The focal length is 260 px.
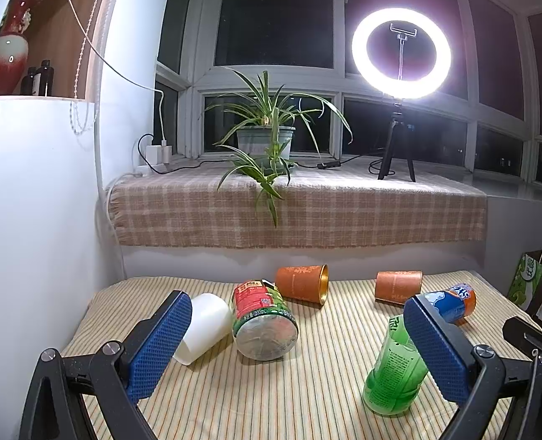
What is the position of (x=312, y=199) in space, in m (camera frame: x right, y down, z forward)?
(0.082, -0.042, 0.503)

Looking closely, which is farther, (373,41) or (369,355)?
(373,41)

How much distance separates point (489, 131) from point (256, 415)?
1888mm

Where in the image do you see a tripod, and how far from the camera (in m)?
(399,53), 0.502 m

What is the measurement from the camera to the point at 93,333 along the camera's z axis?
32.6 centimetres

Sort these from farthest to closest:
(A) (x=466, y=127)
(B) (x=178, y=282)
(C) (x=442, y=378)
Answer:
1. (A) (x=466, y=127)
2. (B) (x=178, y=282)
3. (C) (x=442, y=378)

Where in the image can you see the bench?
[315,408]

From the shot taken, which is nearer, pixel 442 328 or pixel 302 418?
pixel 442 328

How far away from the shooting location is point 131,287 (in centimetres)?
47.5

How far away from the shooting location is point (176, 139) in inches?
44.90

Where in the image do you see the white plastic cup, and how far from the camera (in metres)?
(203, 334), 0.301 metres

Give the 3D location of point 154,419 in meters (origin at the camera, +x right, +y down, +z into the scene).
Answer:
(-0.141, 0.227, 0.207)

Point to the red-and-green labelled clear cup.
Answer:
[264,319]

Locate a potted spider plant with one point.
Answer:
(267,137)

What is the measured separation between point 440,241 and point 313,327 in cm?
40.3

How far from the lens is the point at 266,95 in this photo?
0.58 metres

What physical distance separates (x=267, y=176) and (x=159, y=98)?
674 mm

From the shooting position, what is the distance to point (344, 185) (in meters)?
0.50

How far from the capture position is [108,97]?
0.47 metres

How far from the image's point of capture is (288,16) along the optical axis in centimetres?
102.0

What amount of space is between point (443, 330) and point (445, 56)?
0.69 meters

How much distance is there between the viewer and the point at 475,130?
1.15 metres
